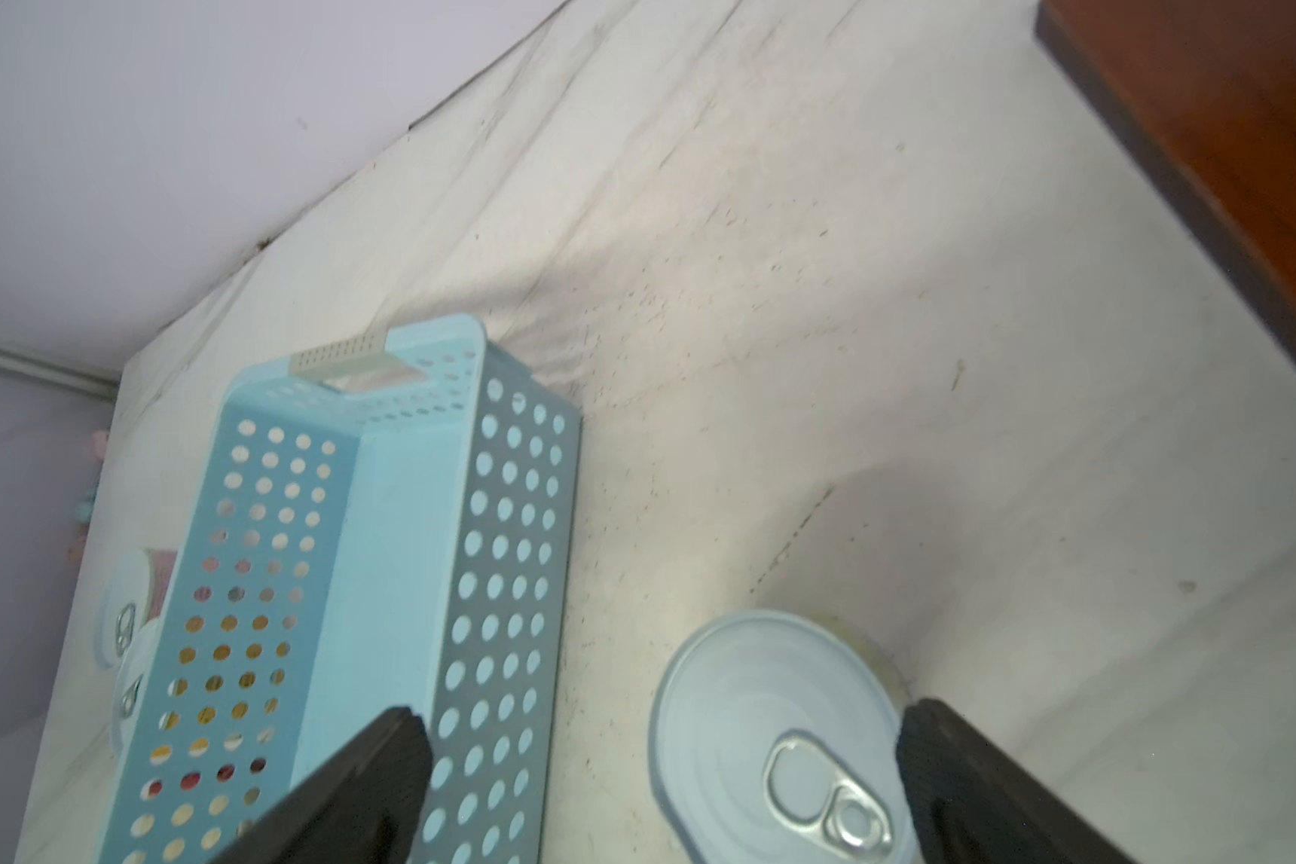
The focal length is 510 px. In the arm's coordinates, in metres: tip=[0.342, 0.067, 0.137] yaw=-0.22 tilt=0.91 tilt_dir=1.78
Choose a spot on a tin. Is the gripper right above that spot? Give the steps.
Tin: pixel (763, 688)
Going straight down, the gripper lands at: (761, 698)
Gap right in the picture ≈ 0.001 m
Gap up in the picture ≈ 0.002 m
Picture right, in the arm's axes = (cos(yaw), sin(yaw)) = (cos(-0.22), sin(-0.22)) = (0.976, -0.218)
Picture up, in the arm's axes = (-sin(yaw), cos(yaw)) = (0.218, 0.976)
Move = gap right * picture right + gap up * picture up = 0.001 * (0.976, -0.218) + 0.002 * (0.218, 0.976) = (0.001, 0.002) m
Goal = tip + move = (0.342, 0.067) + (0.001, 0.002) = (0.343, 0.069) m
Distance to move = sqrt(0.001^2 + 0.002^2) = 0.002 m
Lined up (within 0.02 m)? 0.002 < 0.02, so yes
